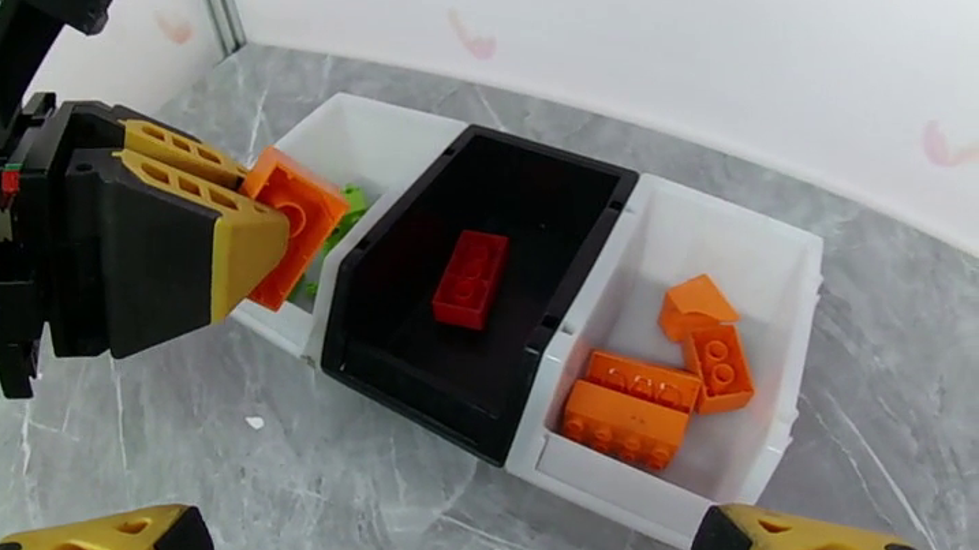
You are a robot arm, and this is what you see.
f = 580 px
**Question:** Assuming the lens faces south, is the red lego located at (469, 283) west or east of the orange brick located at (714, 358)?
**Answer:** east

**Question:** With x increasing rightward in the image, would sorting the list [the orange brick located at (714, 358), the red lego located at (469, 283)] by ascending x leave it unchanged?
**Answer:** no

